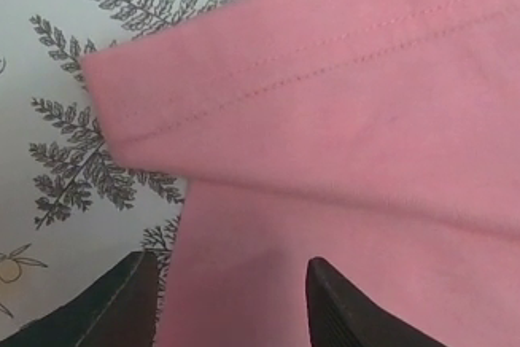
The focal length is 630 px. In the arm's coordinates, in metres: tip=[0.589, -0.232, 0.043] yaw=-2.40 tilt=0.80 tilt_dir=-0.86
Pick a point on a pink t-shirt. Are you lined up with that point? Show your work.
Pink t-shirt: at (452, 124)
Going straight down, the gripper lands at: (225, 255)
Gap right in the image ≈ 0.059 m
Gap up in the image ≈ 0.035 m
Image right, in the arm's axes = (cos(yaw), sin(yaw)) = (cos(-2.40), sin(-2.40)) = (-0.737, -0.675)
Image up, in the arm's axes = (-sin(yaw), cos(yaw)) = (0.675, -0.737)
Move = gap right × image right + gap up × image up = 0.059 × (-0.737, -0.675) + 0.035 × (0.675, -0.737) = (-0.020, -0.066) m
Target = tip + move = (0.589, -0.232) + (-0.020, -0.066) = (0.569, -0.298) m
Distance to move = √((-0.020)² + (-0.066)²) = 0.069 m
Lined up (within 0.02 m)? 0.069 ≥ 0.02, so no
